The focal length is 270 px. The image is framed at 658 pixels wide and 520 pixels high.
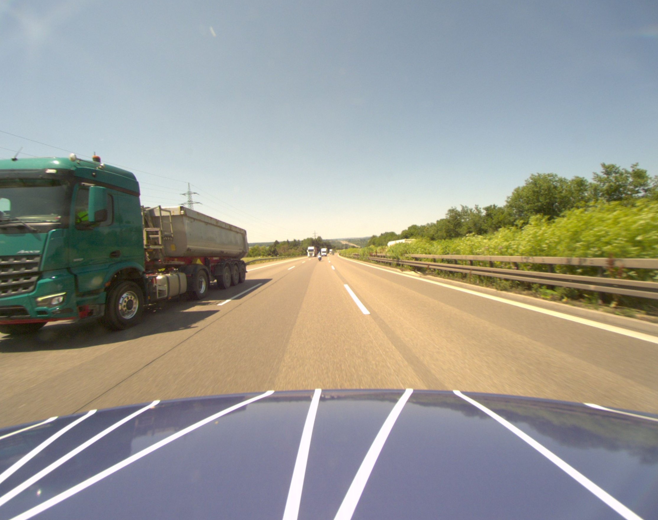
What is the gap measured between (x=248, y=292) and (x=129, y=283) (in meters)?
5.52

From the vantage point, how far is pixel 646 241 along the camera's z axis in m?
5.83

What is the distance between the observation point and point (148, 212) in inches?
324

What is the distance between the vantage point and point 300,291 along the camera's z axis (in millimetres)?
11666

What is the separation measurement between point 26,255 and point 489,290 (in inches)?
475

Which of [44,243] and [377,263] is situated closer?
[44,243]

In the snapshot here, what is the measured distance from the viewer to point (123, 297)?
5619 millimetres

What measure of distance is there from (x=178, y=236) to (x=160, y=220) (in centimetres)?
72

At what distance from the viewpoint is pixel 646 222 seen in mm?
5611

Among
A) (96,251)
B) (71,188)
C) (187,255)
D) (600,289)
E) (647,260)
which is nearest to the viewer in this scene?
(71,188)

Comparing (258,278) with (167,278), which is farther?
(258,278)

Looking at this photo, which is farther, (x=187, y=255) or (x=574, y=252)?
(x=187, y=255)

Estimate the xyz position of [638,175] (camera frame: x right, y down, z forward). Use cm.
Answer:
(3239, -885, 2946)

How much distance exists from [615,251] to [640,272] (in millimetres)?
549

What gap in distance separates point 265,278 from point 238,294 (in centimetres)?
681

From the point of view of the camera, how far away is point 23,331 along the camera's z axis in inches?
217

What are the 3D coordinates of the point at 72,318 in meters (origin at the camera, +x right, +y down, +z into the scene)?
(-4.47, 1.02, 4.55)

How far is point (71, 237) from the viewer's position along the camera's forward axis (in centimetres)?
465

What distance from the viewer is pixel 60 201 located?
6.35 meters

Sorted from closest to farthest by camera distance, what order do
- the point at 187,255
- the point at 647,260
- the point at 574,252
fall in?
the point at 647,260
the point at 574,252
the point at 187,255

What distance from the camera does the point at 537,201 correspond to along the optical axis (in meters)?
39.9

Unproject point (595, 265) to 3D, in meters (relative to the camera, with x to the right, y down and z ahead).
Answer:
(6.04, 0.11, 6.37)

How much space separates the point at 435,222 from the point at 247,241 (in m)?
73.7
